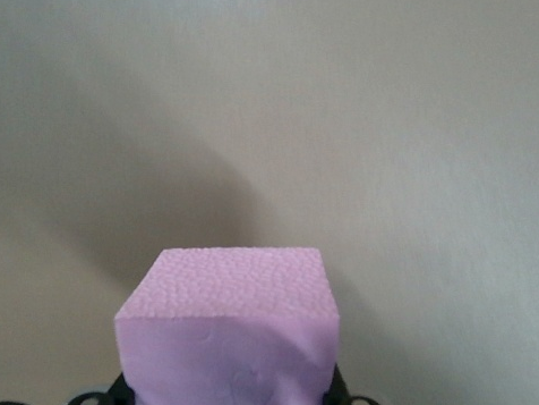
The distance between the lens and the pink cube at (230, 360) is 0.12m.
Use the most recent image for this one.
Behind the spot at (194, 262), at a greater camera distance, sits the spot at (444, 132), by 0.07m.
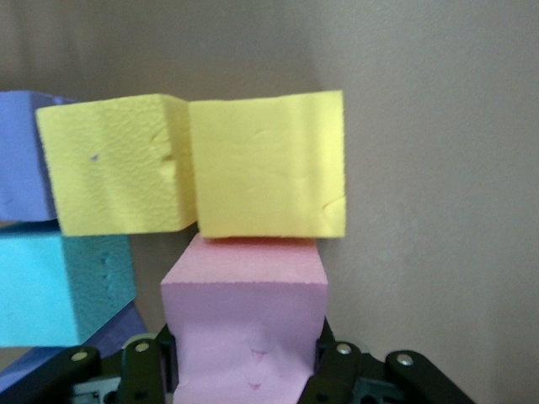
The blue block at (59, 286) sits 0.16m from the camera.
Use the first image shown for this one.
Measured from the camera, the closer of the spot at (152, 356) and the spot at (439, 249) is the spot at (152, 356).
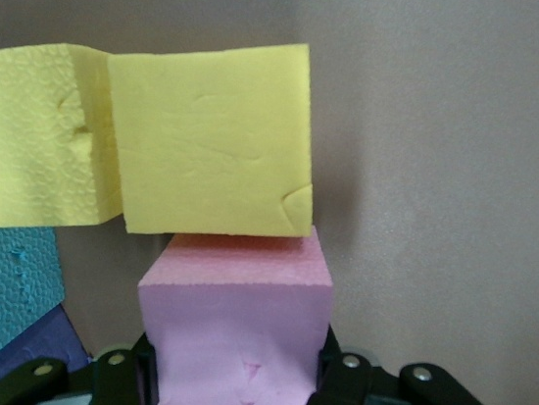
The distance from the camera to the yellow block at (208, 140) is 0.12m.
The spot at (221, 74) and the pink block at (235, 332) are 0.08m apart.
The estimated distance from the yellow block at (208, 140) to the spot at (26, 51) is 0.06m.
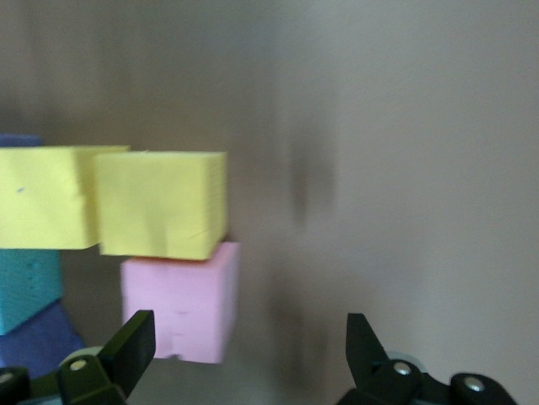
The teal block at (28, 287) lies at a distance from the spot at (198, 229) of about 0.15m.
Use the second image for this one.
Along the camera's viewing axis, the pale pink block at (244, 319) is 0.12m out.
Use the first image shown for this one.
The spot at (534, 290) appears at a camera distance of 0.23m.
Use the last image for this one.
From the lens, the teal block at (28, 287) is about 0.23m away.
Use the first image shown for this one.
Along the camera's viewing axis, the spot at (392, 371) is 0.24m out.
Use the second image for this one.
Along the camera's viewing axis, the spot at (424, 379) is 0.10m out.
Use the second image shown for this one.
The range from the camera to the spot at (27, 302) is 0.16m.
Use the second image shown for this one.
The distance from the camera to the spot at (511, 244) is 0.18m.
